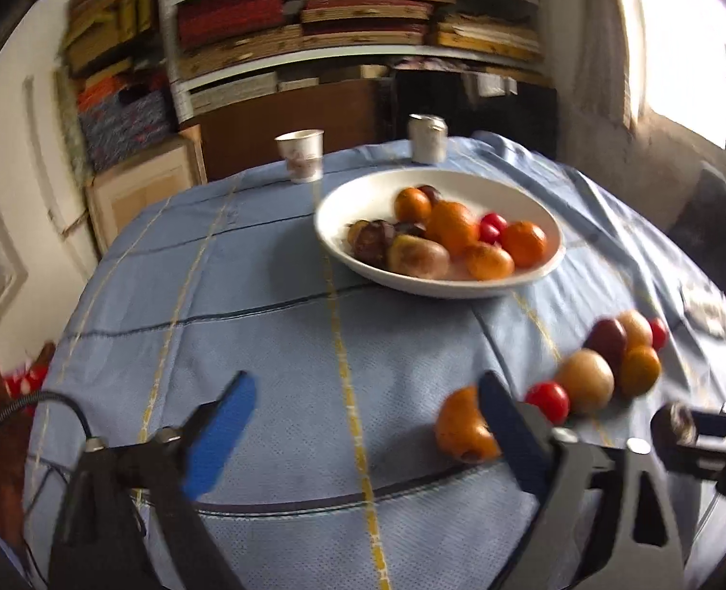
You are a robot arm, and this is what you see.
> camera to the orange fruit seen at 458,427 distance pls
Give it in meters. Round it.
~0.13m
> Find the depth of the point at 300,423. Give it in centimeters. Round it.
~17cm
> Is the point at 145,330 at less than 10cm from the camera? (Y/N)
N
